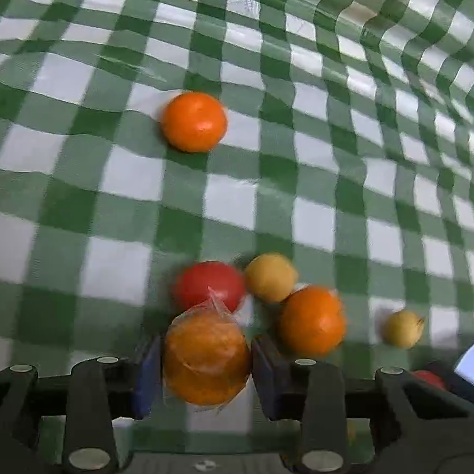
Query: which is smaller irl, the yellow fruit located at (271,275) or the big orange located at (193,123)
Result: The yellow fruit
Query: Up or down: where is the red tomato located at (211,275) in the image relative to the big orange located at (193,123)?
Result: Down
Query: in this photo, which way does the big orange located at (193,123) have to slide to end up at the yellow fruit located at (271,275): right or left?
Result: Right
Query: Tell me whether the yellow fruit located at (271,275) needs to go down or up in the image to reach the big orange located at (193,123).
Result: Up
